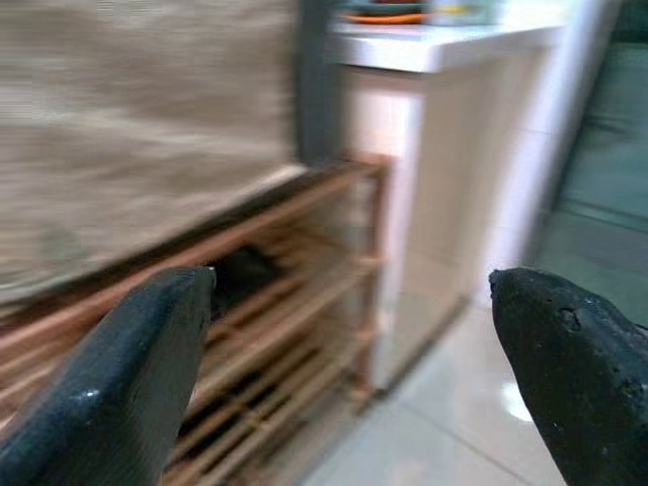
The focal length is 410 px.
**how far away is the spot at column 128, row 356 from the camera in this shot
Roughly is fine.**
About 6 cm.

**how far away is the spot at column 164, row 230 from the camera in this shot
Roughly is fine.**
About 38 cm.

**how far away is the spot at column 546, row 441 from the camera in this shot
Roughly is fine.**
About 8 cm.

**how far away is the spot at column 458, row 208 from the camera in this shot
Roughly is fine.**
About 85 cm.

**how far away is the spot at column 481, row 235 from the camera in this shot
Roughly is fine.**
About 103 cm.

**how far away is the spot at column 159, row 55 from the camera in this shot
Roughly is fine.**
About 32 cm.

**Depth estimate for the spot at column 174, row 32, please. Roughly is fine.**
About 32 cm.

